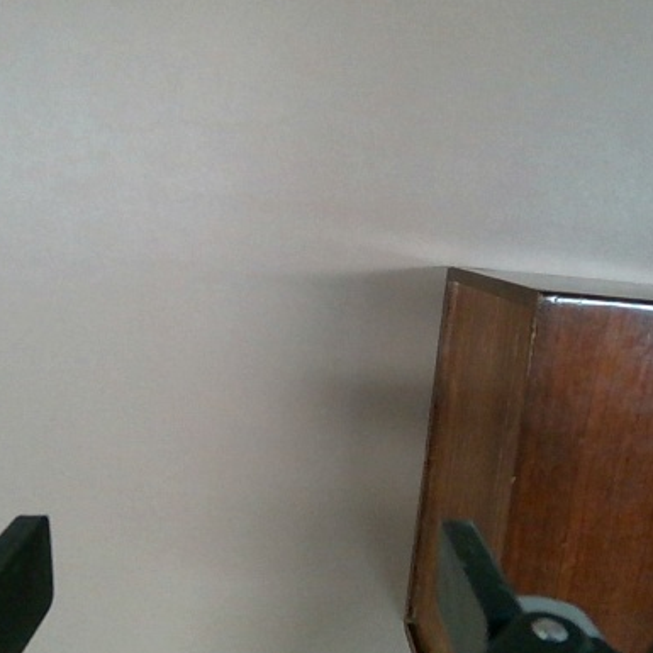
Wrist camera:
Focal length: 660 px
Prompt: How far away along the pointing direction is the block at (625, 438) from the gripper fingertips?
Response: 22.4cm.

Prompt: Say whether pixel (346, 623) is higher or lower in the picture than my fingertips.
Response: Lower.

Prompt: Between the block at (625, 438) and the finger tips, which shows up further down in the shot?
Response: The finger tips.

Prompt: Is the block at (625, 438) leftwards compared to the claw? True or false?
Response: False.

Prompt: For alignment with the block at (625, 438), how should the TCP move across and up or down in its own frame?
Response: Right 21.3cm; down 3.7cm.

